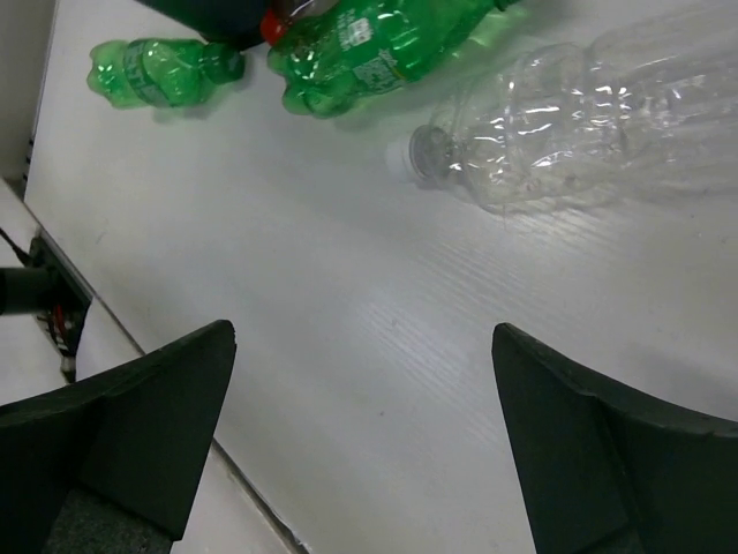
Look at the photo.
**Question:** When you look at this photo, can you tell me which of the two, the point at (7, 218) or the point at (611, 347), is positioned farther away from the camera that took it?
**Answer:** The point at (7, 218)

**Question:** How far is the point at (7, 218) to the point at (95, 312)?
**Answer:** ~0.340 metres

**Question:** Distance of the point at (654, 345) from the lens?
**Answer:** ~0.212 metres

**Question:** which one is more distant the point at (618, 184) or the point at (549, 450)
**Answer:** The point at (618, 184)

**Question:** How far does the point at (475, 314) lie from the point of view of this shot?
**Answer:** ~0.264 metres

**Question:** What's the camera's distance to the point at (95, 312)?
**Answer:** ~0.538 metres

